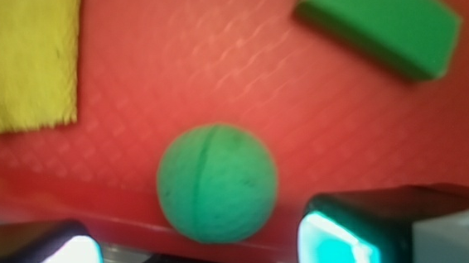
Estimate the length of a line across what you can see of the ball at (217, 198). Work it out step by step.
Real size ≈ 3.6 cm
Endpoints: (217, 125), (217, 243)
Apparent size = 243 - 125 = 118 px
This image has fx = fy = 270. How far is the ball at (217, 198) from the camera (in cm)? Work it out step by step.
Depth = focal length * real size / apparent size = 270 * 3.6 / 118 = 8.2 cm
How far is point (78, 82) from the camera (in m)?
0.11
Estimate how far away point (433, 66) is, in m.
0.10
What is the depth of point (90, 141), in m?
0.11
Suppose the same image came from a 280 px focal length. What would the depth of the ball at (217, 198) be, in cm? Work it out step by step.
Depth = focal length * real size / apparent size = 280 * 3.6 / 118 = 8.5 cm
